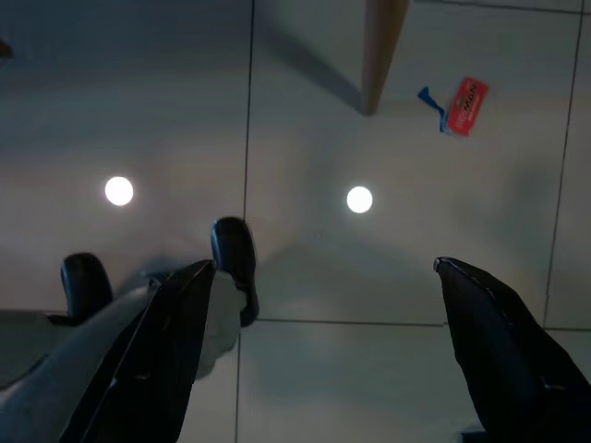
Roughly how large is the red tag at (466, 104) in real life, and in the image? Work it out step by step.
Real span: about 9.9 cm
Edge pixels: (453, 132), (479, 81)
Apparent span = sqrt((479 - 453)^2 + (132 - 81)^2) = 57 px
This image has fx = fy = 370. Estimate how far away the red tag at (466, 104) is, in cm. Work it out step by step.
Distance from the camera = focal length * real span / apparent span = 370 * 9.9 / 57 = 64.3 cm
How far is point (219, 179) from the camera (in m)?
0.658
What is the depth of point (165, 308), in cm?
8.3
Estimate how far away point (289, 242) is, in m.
0.666
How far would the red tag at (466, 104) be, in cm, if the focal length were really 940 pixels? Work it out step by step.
Distance from the camera = focal length * real span / apparent span = 940 * 9.9 / 57 = 163.3 cm
